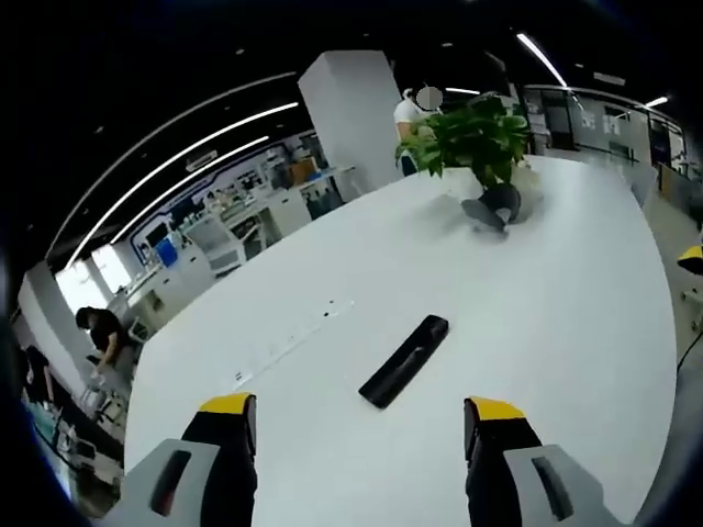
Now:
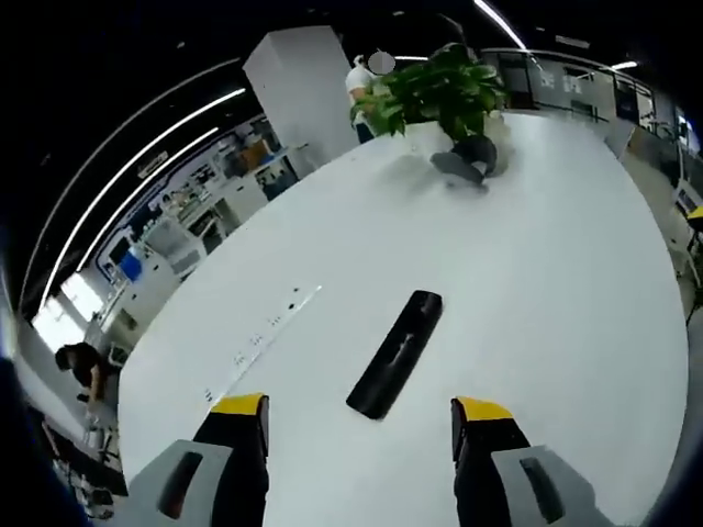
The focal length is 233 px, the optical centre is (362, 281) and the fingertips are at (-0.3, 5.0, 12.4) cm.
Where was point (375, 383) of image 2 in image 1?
[385, 380]
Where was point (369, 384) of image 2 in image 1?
[380, 380]
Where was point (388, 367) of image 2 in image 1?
[397, 369]
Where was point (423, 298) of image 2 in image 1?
[434, 321]
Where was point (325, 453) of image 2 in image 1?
[333, 433]
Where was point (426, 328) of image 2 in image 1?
[431, 345]
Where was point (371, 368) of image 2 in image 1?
[384, 368]
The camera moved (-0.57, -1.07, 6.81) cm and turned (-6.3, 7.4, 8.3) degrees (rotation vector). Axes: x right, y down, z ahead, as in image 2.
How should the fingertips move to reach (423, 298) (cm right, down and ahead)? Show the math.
Same point in image 1: (434, 321)
Lens distortion: too large to triangulate
Estimated depth ~ 25.9 cm
Right of the camera = (x - centre x) * depth / focal length = (423 - 362) * 25.9 / 233 = 6.8 cm
Down from the camera = (y - centre y) * depth / focal length = (298 - 281) * 25.9 / 233 = 1.9 cm
From the fingertips = (right, down, depth) - fingertips = (6.8, 1.9, 25.9) - (-0.3, 5.0, 12.4) = (7.1, -3.1, 13.5) cm
If I closed now, would that point be between the fingertips? no
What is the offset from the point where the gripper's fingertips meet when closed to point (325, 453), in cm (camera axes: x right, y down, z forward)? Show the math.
Same point in image 1: (333, 433)
Lens distortion: too large to triangulate
Estimated depth ~ 18.5 cm
Right of the camera ~ -3.7 cm
Down from the camera ~ 17.4 cm
From the fingertips = (right, down, depth) - fingertips = (-3.7, 17.4, 18.5) - (-0.3, 5.0, 12.4) = (-3.4, 12.4, 6.1) cm
If I closed now, would that point be between the fingertips? no
